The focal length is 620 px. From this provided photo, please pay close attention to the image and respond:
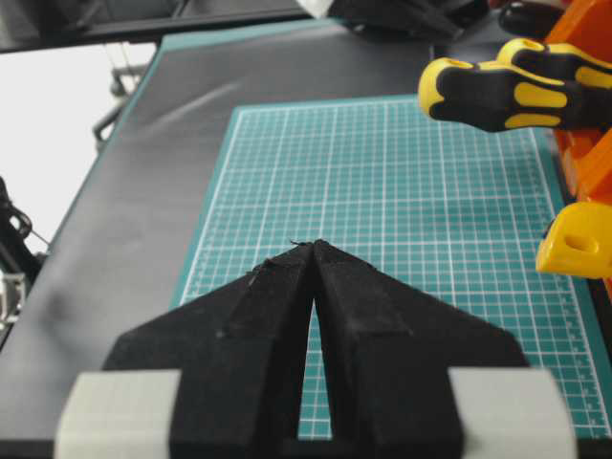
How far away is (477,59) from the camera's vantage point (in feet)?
2.038

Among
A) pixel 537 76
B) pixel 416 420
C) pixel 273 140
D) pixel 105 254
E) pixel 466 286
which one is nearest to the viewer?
pixel 416 420

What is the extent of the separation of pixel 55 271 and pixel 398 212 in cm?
27.9

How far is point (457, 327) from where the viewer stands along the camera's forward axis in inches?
3.30

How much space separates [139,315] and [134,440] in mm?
409

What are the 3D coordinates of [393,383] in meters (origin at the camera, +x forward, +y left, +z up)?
(0.071, -0.010, -0.017)

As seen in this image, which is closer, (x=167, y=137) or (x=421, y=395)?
(x=421, y=395)

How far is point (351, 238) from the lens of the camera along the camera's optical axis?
0.477 meters

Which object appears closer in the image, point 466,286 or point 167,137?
point 466,286

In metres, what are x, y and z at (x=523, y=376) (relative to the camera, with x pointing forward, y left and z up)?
(0.072, -0.026, -0.016)

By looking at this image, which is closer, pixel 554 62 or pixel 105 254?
pixel 554 62

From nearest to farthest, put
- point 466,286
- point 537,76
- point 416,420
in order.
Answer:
point 416,420
point 537,76
point 466,286

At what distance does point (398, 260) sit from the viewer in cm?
45.4

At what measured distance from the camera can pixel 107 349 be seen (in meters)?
0.439

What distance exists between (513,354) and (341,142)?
19.63 inches

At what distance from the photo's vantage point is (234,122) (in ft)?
2.005

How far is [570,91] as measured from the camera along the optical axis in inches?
10.83

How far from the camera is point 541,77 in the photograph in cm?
27.9

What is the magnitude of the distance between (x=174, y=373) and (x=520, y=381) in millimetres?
40

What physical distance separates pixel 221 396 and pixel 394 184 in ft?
1.500

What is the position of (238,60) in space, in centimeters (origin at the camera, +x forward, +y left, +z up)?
(69.3, 7.2, 19.8)

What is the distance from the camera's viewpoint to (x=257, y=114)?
615 mm

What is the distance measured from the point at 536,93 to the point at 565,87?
1.5cm
